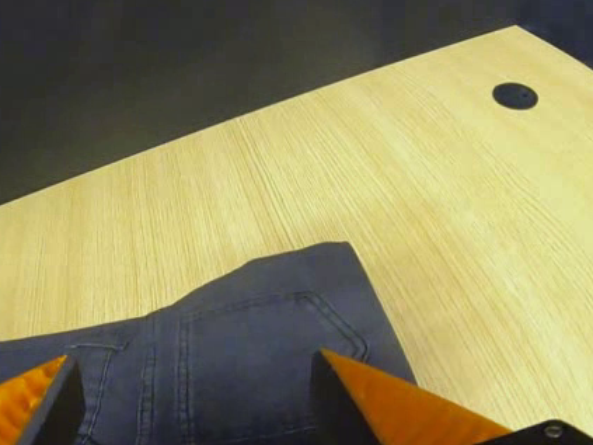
From this vantage point, how far off is pixel (x=164, y=55) in centimetres? No need to be exact. Just the number.
41
whether the back pocket at pixel (x=265, y=368) is farther from the viewer than the table at pixel (x=405, y=193)
(Y/N)
N
For this image, determine the depth of pixel (x=239, y=128). (Unit: centimetres) No need to be exact. Just the number.
52
Tell me the distance between the camera and pixel (x=236, y=94). (Unit: centimetres) No need to be exact. Just the number.
49
Relative to the camera, is pixel (x=544, y=223) nearer than pixel (x=314, y=208)? (Y/N)
Y
